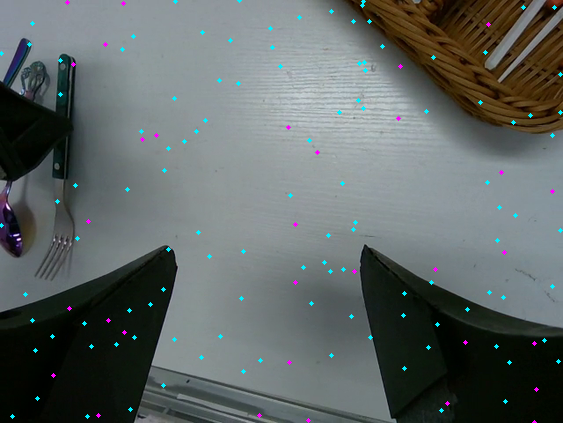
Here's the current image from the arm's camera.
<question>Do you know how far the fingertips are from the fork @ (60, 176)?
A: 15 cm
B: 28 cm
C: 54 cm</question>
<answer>B</answer>
